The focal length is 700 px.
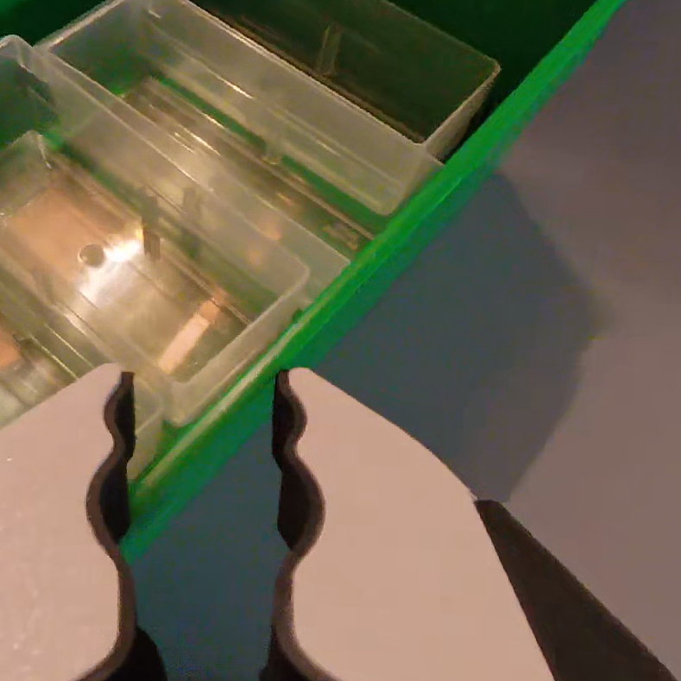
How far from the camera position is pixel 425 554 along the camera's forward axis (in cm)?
8.6

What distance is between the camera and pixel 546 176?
320 mm

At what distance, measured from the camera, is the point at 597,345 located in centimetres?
27.9

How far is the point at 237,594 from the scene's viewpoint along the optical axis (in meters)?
0.201

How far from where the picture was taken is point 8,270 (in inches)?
8.64

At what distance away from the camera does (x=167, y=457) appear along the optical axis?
5.20 inches

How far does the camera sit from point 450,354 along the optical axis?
0.264 m

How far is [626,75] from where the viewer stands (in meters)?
0.364
